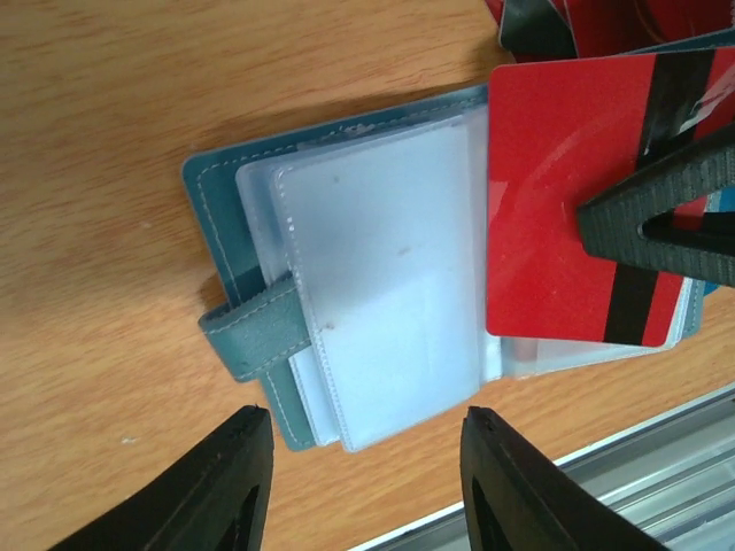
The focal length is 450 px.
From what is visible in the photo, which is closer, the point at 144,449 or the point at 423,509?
the point at 144,449

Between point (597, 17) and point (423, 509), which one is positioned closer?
point (597, 17)

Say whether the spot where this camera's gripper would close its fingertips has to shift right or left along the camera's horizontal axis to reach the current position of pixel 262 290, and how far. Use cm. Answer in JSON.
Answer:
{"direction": "left", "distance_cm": 2.8}

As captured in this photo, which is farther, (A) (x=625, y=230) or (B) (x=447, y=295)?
(B) (x=447, y=295)

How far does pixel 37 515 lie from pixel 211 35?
15.5 cm

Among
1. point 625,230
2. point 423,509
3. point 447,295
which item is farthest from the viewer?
point 423,509

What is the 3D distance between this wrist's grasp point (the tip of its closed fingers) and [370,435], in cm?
5.5

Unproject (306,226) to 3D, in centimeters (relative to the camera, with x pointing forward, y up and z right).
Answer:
(10.8, 1.1, -1.4)

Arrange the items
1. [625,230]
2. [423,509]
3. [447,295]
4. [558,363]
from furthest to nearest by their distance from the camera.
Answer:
[423,509] → [558,363] → [447,295] → [625,230]

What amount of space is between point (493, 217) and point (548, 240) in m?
0.017

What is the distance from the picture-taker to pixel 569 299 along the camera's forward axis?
13.7cm

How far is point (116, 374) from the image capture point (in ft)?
0.427

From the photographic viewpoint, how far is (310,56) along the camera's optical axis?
109mm

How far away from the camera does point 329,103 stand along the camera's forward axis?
0.114 metres

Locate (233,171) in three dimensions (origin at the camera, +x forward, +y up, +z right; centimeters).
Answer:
(11.0, 2.5, -3.2)

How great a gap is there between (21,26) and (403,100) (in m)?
0.086

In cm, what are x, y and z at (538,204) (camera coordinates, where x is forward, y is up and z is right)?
(12.5, 1.9, 4.9)

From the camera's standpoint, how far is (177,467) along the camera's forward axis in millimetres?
66

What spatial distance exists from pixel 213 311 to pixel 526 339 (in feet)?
0.335

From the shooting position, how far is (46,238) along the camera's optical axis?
0.361ft

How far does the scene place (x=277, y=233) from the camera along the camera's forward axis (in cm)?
11.1

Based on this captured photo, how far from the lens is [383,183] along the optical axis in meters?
0.111

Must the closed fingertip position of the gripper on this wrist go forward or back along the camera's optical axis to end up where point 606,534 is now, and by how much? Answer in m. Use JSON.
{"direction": "back", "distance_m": 0.044}

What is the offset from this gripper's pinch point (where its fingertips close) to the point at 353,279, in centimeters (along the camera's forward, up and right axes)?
(2.4, 3.2, -0.3)

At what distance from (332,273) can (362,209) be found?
1.8 cm

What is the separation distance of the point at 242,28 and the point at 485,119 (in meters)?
0.063

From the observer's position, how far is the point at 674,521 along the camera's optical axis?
0.253 m
